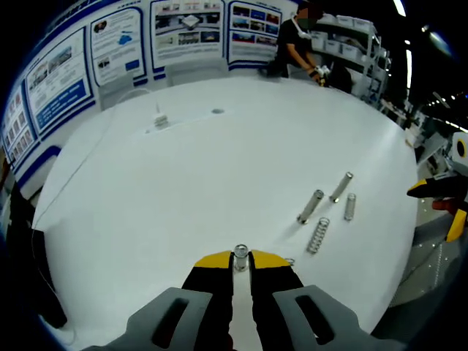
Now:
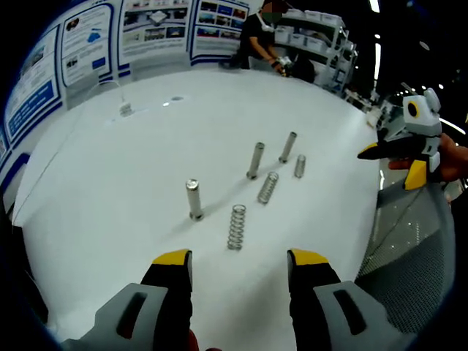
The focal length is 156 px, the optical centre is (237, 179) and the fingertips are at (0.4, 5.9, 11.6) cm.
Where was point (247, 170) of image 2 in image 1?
[298, 214]
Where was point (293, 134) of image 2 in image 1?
[348, 175]
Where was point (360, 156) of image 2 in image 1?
[410, 193]
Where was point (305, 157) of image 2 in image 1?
[355, 195]
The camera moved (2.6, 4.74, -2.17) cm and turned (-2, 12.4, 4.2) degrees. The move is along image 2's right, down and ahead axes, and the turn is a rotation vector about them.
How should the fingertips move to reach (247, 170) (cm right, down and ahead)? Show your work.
In image 1: (298, 214)
Lens distortion: small
With the camera's turn undone = (298, 214) rotated by (2, -12.4, -4.2) degrees = (263, 203)
Shift in y = 203 - 170 = 33 px
Pixels from centre = 203 - 179 = 24 px
Depth = (focal length * move down - pixels from centre * move ahead) / shift = (156 * 4.74 - 24 * (-2.17)) / 33 = (739.44 - (-52.08)) / 33 = 791.52 / 33 = 24.0 cm
Right of the camera = (x - centre x) * depth / focal length = (247 - 237) * 24.0 / 156 = 1.5 cm
Down from the camera = (y - centre y) * depth / focal length = (170 - 179) * 24.0 / 156 = -1.4 cm
Offset = (right, down, depth) - fingertips = (1.5, -1.4, 24.0) - (0.4, 5.9, 11.6) = (1.1, -7.3, 12.4) cm
Would the fingertips close on that exact spot? no
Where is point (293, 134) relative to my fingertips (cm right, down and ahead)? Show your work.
In image 1: (348, 175)
Lens distortion: large, but it mostly cancels out here
With the camera's turn undone = (348, 175) rotated by (2, -12.4, -4.2) degrees = (303, 164)
Shift in y = 164 - 134 = 30 px
Pixels from centre = 164 - 179 = -15 px
Depth = (focal length * move down - pixels from centre * move ahead) / shift = (156 * 4.74 - (-15) * (-2.17)) / 30 = (739.44 - 32.55) / 30 = 706.89 / 30 = 23.6 cm
Right of the camera ~ 9.2 cm
Down from the camera ~ -7.4 cm
Offset = (right, down, depth) - fingertips = (9.2, -7.4, 23.6) - (0.4, 5.9, 11.6) = (8.8, -13.3, 12.0) cm
Would the fingertips close on that exact spot? no
